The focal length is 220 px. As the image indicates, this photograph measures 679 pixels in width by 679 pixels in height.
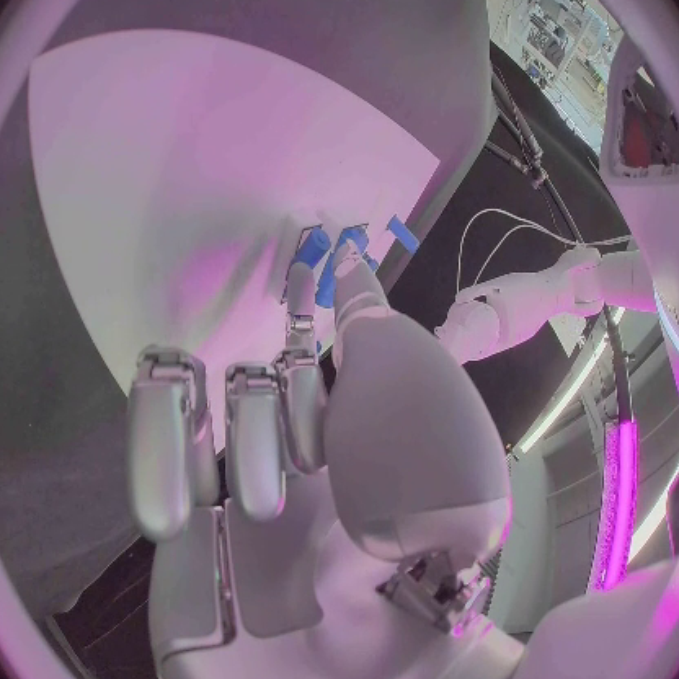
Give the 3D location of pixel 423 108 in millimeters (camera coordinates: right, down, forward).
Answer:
(73, -160, 143)

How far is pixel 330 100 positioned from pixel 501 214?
0.772 m

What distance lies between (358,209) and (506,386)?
1124 millimetres

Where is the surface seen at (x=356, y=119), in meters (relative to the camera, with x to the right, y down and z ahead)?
(0.010, -0.102, 0.104)

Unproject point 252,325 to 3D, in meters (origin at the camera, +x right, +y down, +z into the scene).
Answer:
(-0.067, -0.008, 0.161)

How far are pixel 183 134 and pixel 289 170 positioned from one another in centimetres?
5.6

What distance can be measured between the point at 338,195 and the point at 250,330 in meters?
0.105

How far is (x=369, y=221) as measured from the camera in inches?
8.29

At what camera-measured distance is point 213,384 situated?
0.162 m

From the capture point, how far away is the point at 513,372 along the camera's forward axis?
34.92 inches

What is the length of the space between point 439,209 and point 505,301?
0.353 meters

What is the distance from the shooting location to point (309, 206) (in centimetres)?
12.7

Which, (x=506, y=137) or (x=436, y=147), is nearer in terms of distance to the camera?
(x=436, y=147)

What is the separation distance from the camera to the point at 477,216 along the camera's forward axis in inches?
24.08

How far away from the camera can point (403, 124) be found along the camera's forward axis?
140 mm

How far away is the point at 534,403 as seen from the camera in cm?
87.5

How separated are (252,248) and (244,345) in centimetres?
7.6

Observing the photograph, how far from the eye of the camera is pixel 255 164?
0.079m

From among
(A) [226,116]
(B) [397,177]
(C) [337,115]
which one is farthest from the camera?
(B) [397,177]

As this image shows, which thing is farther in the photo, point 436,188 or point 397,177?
point 436,188

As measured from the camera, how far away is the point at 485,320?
1.086ft

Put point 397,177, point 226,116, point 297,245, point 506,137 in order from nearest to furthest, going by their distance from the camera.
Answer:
point 226,116 < point 297,245 < point 397,177 < point 506,137
